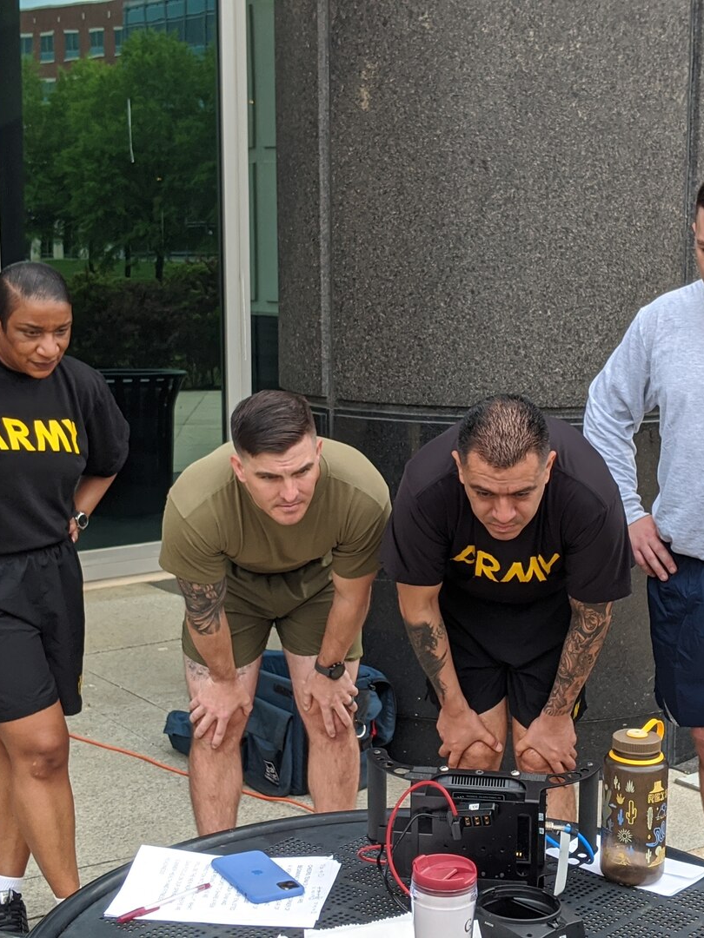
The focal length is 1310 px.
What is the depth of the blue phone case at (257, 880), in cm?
244.5
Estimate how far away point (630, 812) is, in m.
2.492
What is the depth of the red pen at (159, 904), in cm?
231.8
